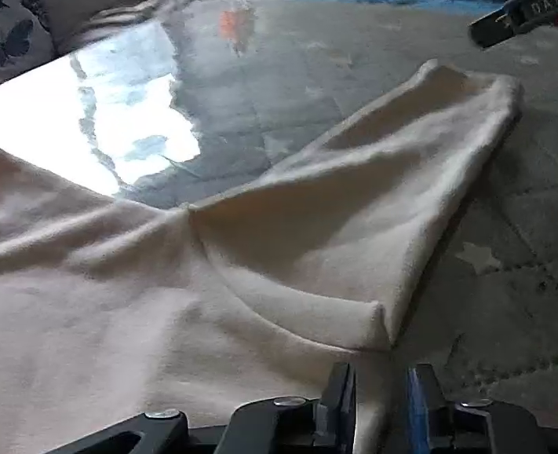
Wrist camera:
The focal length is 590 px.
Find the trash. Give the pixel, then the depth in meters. Can't see any trash.
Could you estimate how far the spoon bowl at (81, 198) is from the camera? Not in the image.
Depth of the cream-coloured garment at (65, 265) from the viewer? 0.269 m.
